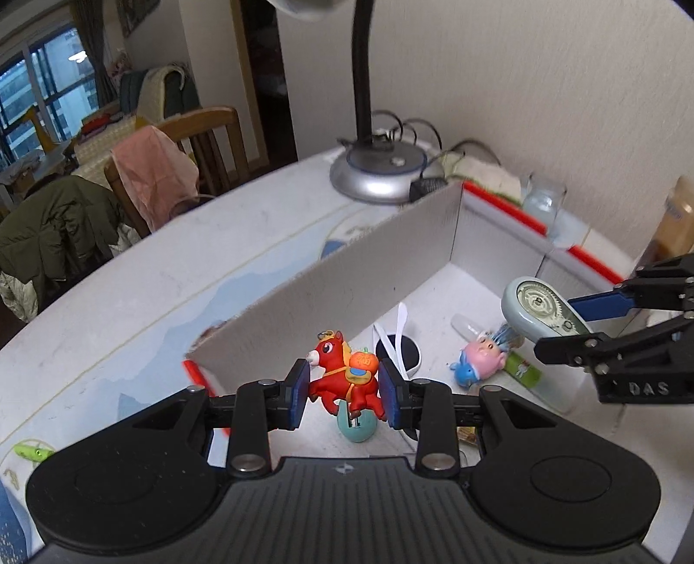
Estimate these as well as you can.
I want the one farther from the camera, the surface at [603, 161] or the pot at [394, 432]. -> There isn't a pot in this view.
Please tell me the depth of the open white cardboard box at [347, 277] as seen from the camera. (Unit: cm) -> 25 centimetres from the camera.
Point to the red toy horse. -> [342, 372]
